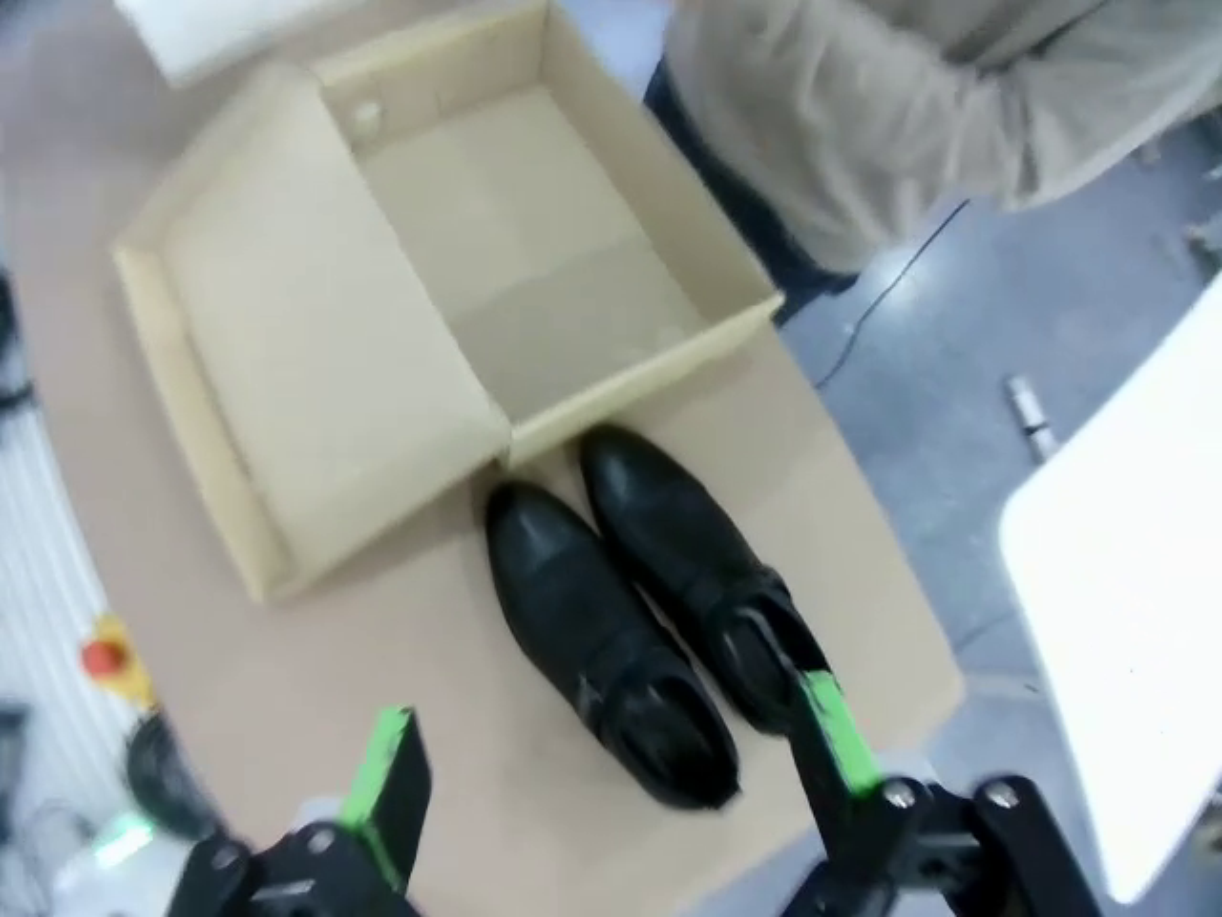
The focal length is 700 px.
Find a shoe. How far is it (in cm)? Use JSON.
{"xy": [579, 619], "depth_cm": 44.8}
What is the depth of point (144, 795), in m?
0.506
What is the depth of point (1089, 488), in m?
0.629
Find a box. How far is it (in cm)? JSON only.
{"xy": [434, 249], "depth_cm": 53.9}
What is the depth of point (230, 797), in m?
0.443
